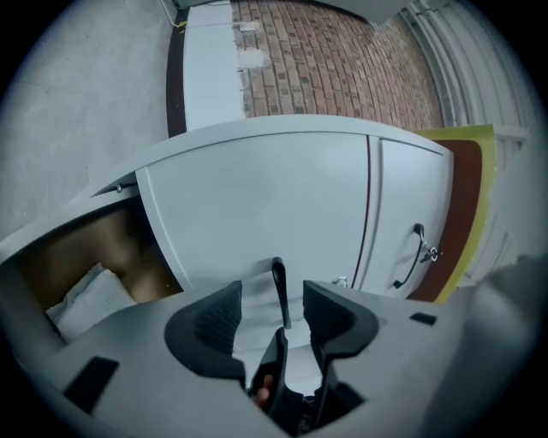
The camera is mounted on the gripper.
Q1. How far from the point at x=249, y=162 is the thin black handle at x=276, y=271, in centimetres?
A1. 9 cm

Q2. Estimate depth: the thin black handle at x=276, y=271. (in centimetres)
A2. 11 cm

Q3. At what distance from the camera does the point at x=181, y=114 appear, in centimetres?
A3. 41 cm

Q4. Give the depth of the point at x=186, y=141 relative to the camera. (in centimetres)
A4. 7 cm

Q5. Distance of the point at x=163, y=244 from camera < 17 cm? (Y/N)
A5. Y

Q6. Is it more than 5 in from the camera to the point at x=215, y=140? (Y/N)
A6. N

